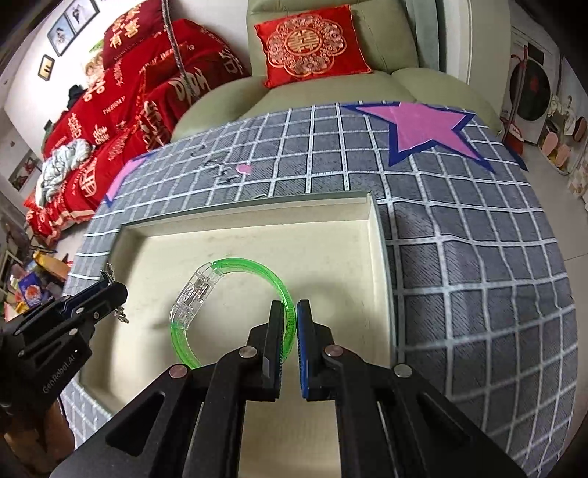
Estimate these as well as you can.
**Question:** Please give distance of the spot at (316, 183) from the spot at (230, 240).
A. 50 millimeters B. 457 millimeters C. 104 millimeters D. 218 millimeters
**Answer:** C

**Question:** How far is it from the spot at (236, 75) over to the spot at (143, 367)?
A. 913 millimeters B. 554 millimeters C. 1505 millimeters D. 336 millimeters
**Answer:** C

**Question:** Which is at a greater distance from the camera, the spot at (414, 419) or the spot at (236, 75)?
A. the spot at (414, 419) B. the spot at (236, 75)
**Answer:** B

